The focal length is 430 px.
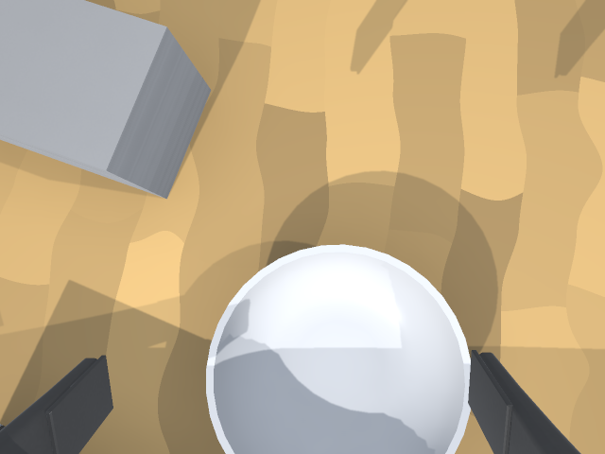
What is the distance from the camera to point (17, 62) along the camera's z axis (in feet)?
0.554

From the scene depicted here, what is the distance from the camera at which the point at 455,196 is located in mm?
200

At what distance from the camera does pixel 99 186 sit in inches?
8.56

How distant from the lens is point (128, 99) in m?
0.163

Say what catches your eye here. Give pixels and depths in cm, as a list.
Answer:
- bowl (338, 359): 19.2 cm
- block (67, 84): 16.6 cm

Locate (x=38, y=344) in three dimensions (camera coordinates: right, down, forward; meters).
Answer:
(-0.123, 0.055, 0.210)

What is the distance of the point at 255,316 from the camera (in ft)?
0.619

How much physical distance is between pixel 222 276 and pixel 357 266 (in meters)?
0.065

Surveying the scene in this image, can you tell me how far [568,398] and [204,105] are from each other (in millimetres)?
216

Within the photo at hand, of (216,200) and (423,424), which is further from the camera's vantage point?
(216,200)

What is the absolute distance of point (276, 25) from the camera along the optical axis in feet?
0.719

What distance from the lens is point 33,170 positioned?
22.2cm

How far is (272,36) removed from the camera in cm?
21.9

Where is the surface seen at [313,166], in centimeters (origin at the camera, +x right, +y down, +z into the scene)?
(0.5, -2.9, 20.8)

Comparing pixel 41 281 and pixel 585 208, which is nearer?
pixel 585 208

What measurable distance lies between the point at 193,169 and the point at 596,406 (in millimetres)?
212

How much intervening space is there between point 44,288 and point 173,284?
0.062 m
